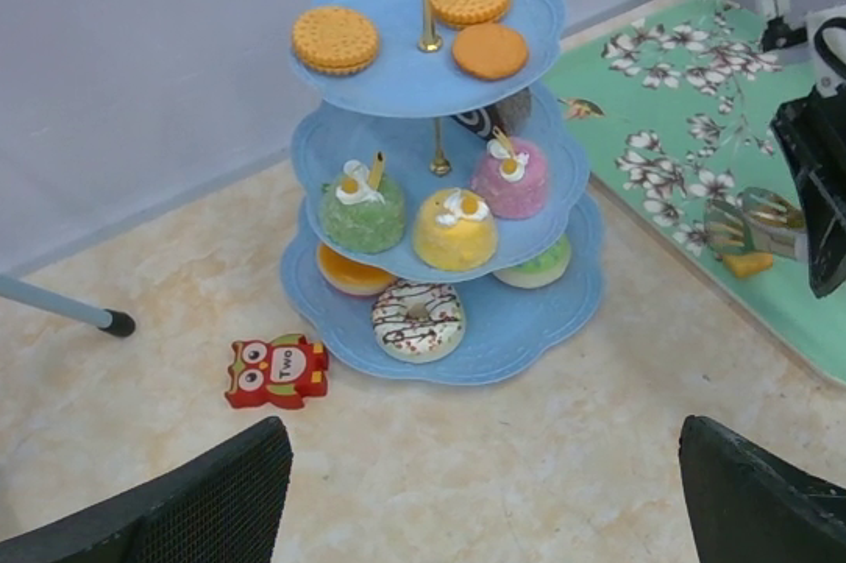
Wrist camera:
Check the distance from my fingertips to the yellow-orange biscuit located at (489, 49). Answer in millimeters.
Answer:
about 292 mm
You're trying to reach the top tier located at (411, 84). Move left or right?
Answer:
left
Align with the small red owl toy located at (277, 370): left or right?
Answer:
left
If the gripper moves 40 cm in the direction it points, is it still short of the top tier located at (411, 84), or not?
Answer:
no
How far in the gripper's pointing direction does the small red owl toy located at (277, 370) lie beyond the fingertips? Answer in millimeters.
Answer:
about 219 mm
